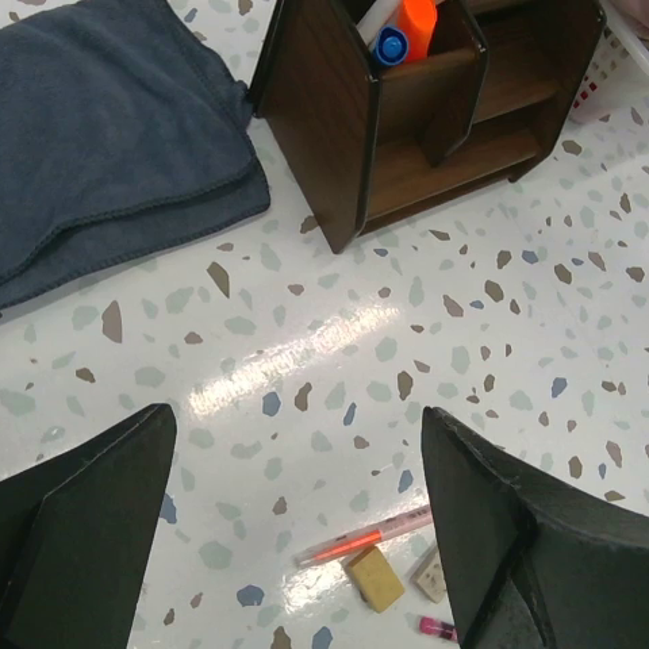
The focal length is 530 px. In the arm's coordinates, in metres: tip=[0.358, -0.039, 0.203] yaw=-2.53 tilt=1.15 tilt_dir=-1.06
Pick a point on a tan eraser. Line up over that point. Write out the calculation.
Tan eraser: pixel (372, 573)
Going straight down, the gripper lands at: (234, 456)
Gap right in the picture: about 0.086 m
Gap up in the picture: about -0.069 m
Picture right, in the arm's axes = (cos(yaw), sin(yaw)) = (cos(-2.53), sin(-2.53)) = (-0.819, -0.574)
Picture up, in the arm's axes = (-sin(yaw), cos(yaw)) = (0.574, -0.819)
Move = gap right * picture right + gap up * picture up = 0.086 * (-0.819, -0.574) + (-0.069) * (0.574, -0.819) = (-0.110, 0.007) m
Goal = tip + move = (0.358, -0.039) + (-0.110, 0.007) = (0.248, -0.032) m
Length of the move = sqrt((-0.110)^2 + 0.007^2) = 0.110 m
Lined up before the move (within 0.02 m)? 0.110 >= 0.02, so no
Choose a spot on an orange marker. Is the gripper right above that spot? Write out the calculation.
Orange marker: pixel (419, 34)
Going straight down, the gripper lands at: (234, 456)
Gap right in the picture: about 0.071 m
Gap up in the picture: about 0.206 m
Picture right, in the arm's axes = (cos(yaw), sin(yaw)) = (cos(-2.53), sin(-2.53)) = (-0.819, -0.574)
Picture up, in the arm's axes = (-sin(yaw), cos(yaw)) = (0.574, -0.819)
Move = gap right * picture right + gap up * picture up = 0.071 * (-0.819, -0.574) + 0.206 * (0.574, -0.819) = (0.060, -0.209) m
Goal = tip + move = (0.358, -0.039) + (0.060, -0.209) = (0.418, -0.248) m
Length of the move = sqrt(0.060^2 + (-0.209)^2) = 0.217 m
Lined up (within 0.02 m)? 0.217 >= 0.02, so no
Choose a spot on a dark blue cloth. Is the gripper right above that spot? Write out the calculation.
Dark blue cloth: pixel (68, 142)
Going straight down, the gripper lands at: (234, 456)
Gap right in the picture: about -0.120 m
Gap up in the picture: about 0.194 m
Picture right, in the arm's axes = (cos(yaw), sin(yaw)) = (cos(-2.53), sin(-2.53)) = (-0.819, -0.574)
Picture up, in the arm's axes = (-sin(yaw), cos(yaw)) = (0.574, -0.819)
Move = gap right * picture right + gap up * picture up = -0.120 * (-0.819, -0.574) + 0.194 * (0.574, -0.819) = (0.210, -0.090) m
Goal = tip + move = (0.358, -0.039) + (0.210, -0.090) = (0.568, -0.129) m
Length of the move = sqrt(0.210^2 + (-0.090)^2) = 0.228 m
Lined up (within 0.02 m)? 0.228 >= 0.02, so no
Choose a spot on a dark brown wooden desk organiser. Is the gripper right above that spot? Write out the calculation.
Dark brown wooden desk organiser: pixel (390, 141)
Going straight down, the gripper lands at: (234, 456)
Gap right in the picture: about 0.090 m
Gap up in the picture: about 0.210 m
Picture right, in the arm's axes = (cos(yaw), sin(yaw)) = (cos(-2.53), sin(-2.53)) = (-0.819, -0.574)
Picture up, in the arm's axes = (-sin(yaw), cos(yaw)) = (0.574, -0.819)
Move = gap right * picture right + gap up * picture up = 0.090 * (-0.819, -0.574) + 0.210 * (0.574, -0.819) = (0.047, -0.224) m
Goal = tip + move = (0.358, -0.039) + (0.047, -0.224) = (0.405, -0.263) m
Length of the move = sqrt(0.047^2 + (-0.224)^2) = 0.229 m
Lined up (within 0.02 m)? 0.229 >= 0.02, so no
